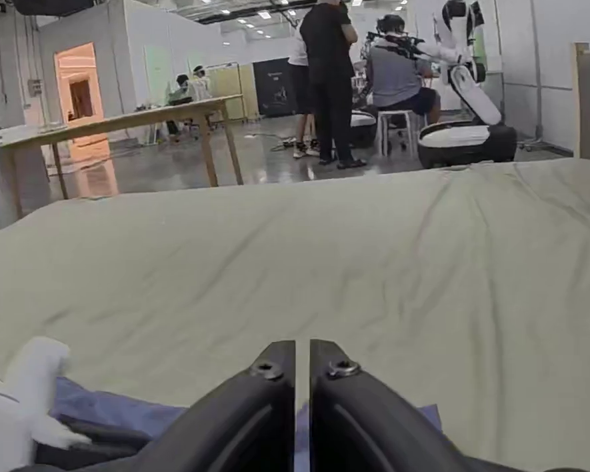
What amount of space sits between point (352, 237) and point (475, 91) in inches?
85.09

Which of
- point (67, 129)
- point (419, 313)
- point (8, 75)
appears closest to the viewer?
point (419, 313)

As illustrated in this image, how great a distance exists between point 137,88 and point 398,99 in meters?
5.64

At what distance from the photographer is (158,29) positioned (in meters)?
6.94

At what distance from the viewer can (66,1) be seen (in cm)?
531.9

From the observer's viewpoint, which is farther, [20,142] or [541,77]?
[541,77]

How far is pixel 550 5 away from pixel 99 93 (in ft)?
24.83

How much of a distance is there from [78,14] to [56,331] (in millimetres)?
8161

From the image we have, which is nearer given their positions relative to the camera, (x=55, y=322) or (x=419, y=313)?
(x=419, y=313)

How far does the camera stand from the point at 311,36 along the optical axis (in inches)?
108.35

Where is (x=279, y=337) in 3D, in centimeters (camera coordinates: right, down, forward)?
(-1.9, 12.8, 46.6)

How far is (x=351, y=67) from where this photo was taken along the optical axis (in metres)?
2.88

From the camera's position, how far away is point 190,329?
1.643 ft

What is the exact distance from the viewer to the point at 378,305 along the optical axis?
0.50m

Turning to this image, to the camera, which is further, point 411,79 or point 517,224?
point 411,79

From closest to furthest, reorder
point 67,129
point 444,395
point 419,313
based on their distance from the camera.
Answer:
point 444,395
point 419,313
point 67,129

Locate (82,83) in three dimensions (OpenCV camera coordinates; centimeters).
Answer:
(-449.1, -305.7, 664.6)

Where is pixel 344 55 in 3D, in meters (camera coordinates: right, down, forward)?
(0.402, -1.455, 2.808)

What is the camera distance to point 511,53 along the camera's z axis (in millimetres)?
3045

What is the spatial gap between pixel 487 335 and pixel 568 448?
17.7 centimetres

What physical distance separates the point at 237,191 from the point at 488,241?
77.2 centimetres

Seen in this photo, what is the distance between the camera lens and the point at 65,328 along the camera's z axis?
0.52m

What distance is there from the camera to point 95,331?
50.5cm
